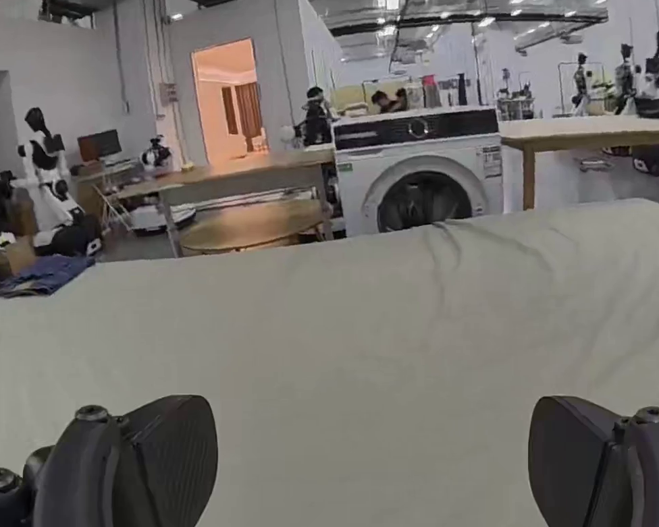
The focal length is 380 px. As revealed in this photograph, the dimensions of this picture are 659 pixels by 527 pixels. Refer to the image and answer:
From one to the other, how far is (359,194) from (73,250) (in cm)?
316.1

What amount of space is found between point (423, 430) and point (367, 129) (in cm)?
107.4

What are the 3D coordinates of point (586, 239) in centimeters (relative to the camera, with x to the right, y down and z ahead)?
(52.8, -4.1, 67.3)

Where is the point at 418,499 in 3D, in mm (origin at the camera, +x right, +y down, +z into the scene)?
(70, 205, 287)

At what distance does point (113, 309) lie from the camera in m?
0.758

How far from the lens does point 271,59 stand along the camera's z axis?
5639 mm

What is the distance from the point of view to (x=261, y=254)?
96.8 cm

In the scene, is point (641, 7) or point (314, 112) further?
point (641, 7)

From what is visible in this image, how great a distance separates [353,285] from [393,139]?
28.28 inches

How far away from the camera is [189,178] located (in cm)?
152.0

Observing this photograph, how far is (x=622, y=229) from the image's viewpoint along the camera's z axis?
26.57 inches

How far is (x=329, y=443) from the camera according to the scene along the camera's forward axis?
36.7cm

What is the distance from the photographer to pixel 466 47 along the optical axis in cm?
652.7

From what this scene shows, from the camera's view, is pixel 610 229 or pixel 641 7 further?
pixel 641 7

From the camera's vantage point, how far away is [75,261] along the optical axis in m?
1.047

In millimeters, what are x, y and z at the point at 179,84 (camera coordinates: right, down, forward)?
(-2653, -3000, 5858)

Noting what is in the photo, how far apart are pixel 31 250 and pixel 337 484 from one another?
3.566m

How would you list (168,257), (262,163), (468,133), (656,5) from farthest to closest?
(656,5) → (168,257) → (262,163) → (468,133)

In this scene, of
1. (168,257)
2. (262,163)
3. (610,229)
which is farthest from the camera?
(168,257)

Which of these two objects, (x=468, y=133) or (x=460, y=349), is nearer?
(x=460, y=349)

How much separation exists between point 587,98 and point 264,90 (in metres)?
5.397

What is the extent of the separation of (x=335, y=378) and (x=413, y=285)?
25.6cm

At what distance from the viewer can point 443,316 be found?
544 millimetres
